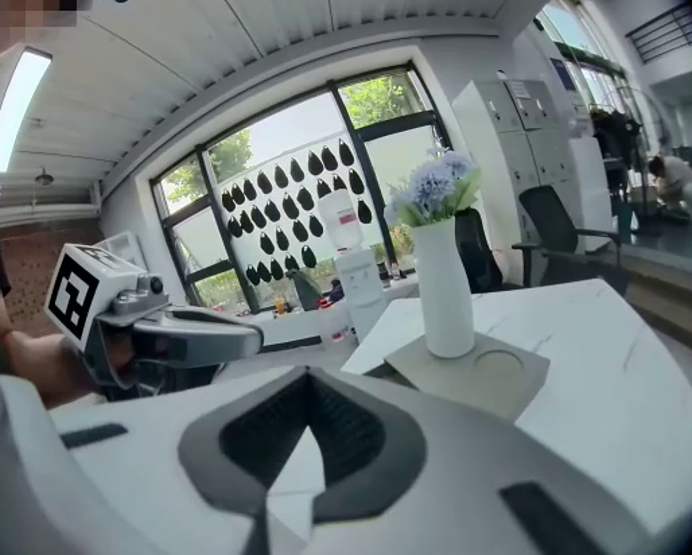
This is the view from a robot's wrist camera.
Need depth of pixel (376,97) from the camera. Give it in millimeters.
Close to 1790 mm.

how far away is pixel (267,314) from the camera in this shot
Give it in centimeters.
221.2 cm.

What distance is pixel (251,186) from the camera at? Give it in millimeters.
2002 mm, roughly.

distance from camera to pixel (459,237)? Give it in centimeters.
Maybe 132.6 cm.

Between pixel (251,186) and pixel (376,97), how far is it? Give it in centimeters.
I'd say 172.2 cm.

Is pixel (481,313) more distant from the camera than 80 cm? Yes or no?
no

